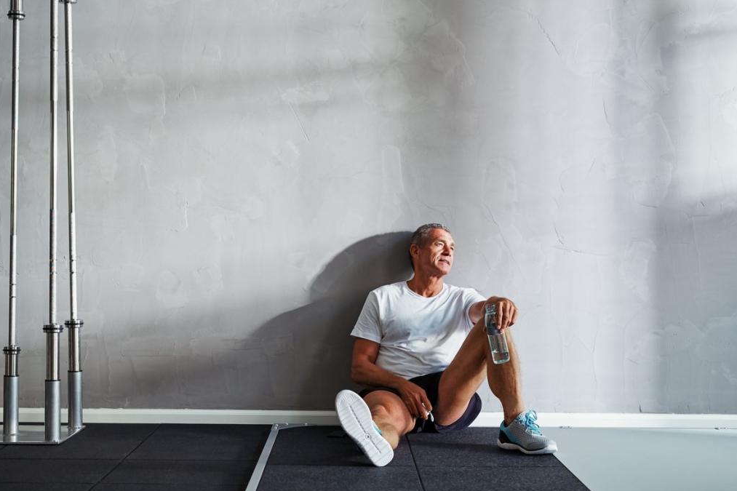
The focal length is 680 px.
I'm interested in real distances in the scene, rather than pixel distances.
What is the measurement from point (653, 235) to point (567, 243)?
0.41 m

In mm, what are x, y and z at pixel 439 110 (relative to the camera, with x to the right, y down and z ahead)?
(334, -636, 3215)

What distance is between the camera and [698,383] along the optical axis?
322 centimetres

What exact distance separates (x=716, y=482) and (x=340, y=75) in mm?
2254

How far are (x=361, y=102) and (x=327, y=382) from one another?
1.32 m

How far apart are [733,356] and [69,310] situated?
10.2ft

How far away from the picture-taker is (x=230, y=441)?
288cm

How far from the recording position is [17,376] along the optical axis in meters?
2.90

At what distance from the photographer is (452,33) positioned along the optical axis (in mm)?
3210

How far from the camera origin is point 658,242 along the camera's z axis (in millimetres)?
3229

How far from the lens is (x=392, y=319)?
3.06 meters

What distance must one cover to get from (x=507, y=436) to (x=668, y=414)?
0.95 m

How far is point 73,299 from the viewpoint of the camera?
2983 millimetres

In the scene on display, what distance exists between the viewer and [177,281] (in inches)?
126

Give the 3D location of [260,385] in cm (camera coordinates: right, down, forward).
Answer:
(-51, 66, 319)

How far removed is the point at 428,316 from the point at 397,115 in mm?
949

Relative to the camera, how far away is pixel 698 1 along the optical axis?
10.7 feet

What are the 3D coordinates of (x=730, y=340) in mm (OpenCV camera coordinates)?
(1693, 442, 3232)
